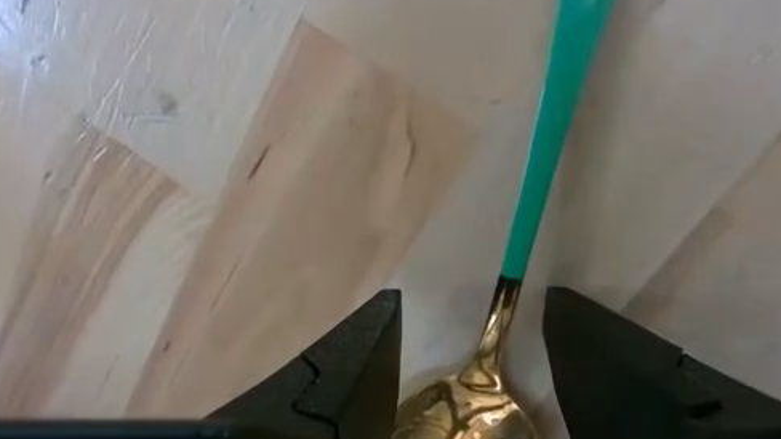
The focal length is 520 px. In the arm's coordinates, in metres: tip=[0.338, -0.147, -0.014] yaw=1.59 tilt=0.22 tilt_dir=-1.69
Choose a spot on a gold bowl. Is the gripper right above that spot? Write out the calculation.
Gold bowl: at (463, 438)
Where the gripper would land: (476, 308)
Offset right in the image ≈ -0.001 m
Offset up in the image ≈ -0.028 m
Image right, in the arm's axes = (cos(yaw), sin(yaw)) = (cos(1.59), sin(1.59)) = (-0.019, 1.000)
Image up, in the arm's axes = (-sin(yaw), cos(yaw)) = (-1.000, -0.019)
Move = offset right · image right + offset up · image up = -0.001 · (-0.019, 1.000) + (-0.028) · (-1.000, -0.019) = (0.028, 0.000) m
Goal = tip + move = (0.338, -0.147) + (0.028, 0.000) = (0.366, -0.147) m
Distance to move = √(0.028² + 0.000²) = 0.028 m
Lined up (within 0.02 m)? 0.028 ≥ 0.02, so no
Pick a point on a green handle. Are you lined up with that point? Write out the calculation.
Green handle: at (556, 116)
Where the gripper would land: (476, 308)
Offset right in the image ≈ 0.014 m
Offset up in the image ≈ 0.041 m
Image right, in the arm's axes = (cos(yaw), sin(yaw)) = (cos(1.59), sin(1.59)) = (-0.019, 1.000)
Image up, in the arm's axes = (-sin(yaw), cos(yaw)) = (-1.000, -0.019)
Move = offset right · image right + offset up · image up = 0.014 · (-0.019, 1.000) + 0.041 · (-1.000, -0.019) = (-0.041, 0.013) m
Goal = tip + move = (0.338, -0.147) + (-0.041, 0.013) = (0.297, -0.134) m
Distance to move = √((-0.041)² + 0.013²) = 0.043 m
Lined up (within 0.02 m)? 0.043 ≥ 0.02, so no
